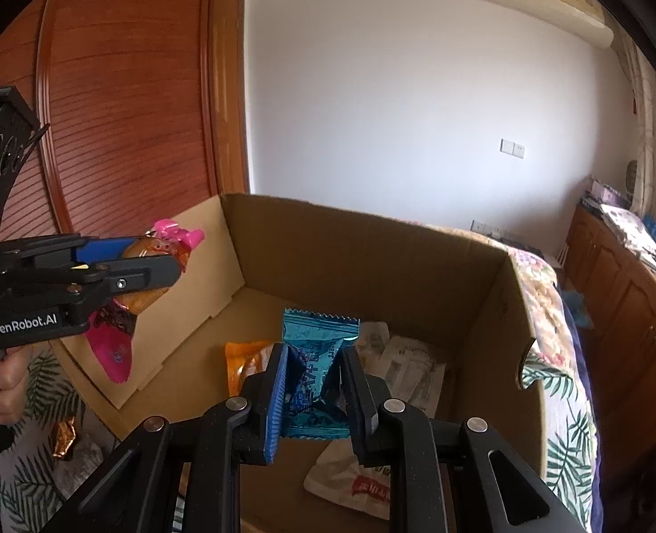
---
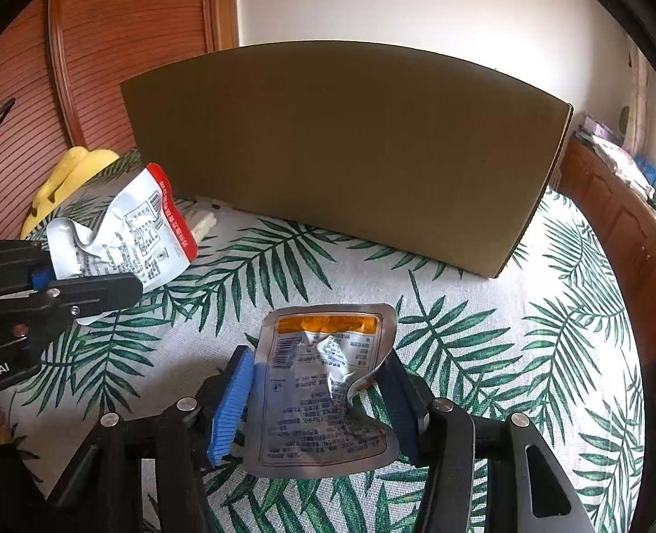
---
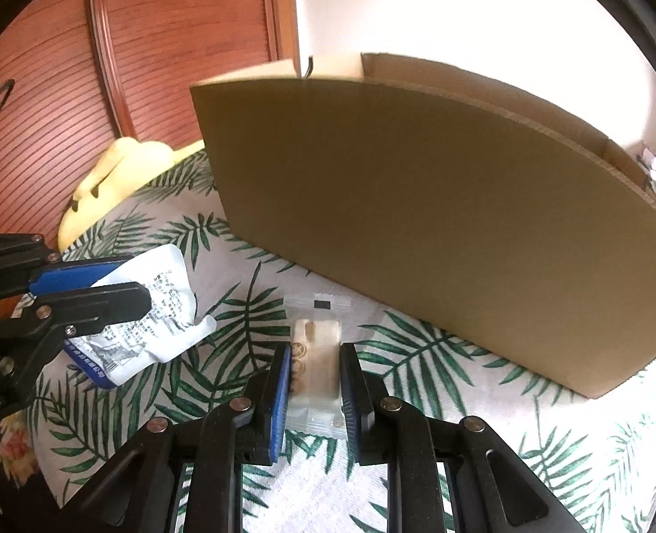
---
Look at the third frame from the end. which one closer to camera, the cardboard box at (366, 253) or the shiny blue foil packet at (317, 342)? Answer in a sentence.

The shiny blue foil packet is closer.

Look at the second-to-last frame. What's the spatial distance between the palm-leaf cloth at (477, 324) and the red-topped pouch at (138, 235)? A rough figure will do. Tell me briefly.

18cm or so.

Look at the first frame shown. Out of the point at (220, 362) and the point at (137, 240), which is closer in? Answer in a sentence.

The point at (137, 240) is closest.

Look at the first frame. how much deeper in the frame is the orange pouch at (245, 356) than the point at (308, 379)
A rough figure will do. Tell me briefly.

13cm behind.

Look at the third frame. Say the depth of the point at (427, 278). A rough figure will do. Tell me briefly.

13cm, roughly.

